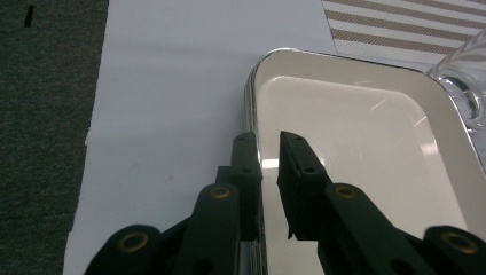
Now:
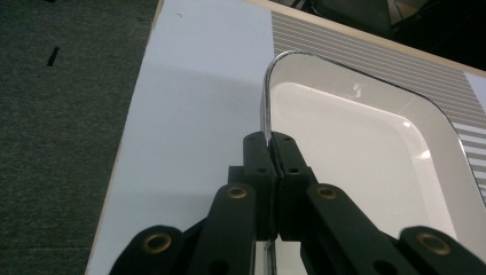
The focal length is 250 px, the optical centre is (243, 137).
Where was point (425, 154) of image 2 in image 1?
out of view
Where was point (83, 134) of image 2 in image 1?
[78, 97]
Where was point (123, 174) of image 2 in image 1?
[117, 33]
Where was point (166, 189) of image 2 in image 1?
[181, 51]
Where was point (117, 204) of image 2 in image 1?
[115, 67]
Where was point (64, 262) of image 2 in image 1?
hidden
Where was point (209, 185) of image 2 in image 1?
[238, 47]
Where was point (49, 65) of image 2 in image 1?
[27, 26]
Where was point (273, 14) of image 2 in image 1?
out of view
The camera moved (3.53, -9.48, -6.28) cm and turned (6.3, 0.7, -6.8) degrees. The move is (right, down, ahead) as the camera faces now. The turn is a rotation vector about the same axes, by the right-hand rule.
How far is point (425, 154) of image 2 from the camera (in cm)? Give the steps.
Same point in image 1: out of view, so can't triangulate
Estimated depth ≈ 23.1 cm
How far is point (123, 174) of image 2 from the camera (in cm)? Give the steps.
Same point in image 1: (117, 33)
Lens distortion: small
With the camera's turn undone = (117, 33) rotated by (-6.3, -0.7, 6.8) degrees = (130, 50)
Parallax in y = 50 − 174 = -124 px
Pixels from centre = 50 − 137 = -87 px
Depth = (focal length × move down − pixels from centre × move ahead) / parallax = (250 × (-9.48) − (-87) × (-6.28)) / (-124) = (-2370 − 546.36) / (-124) = -2916.36 / (-124) = 23.5 cm
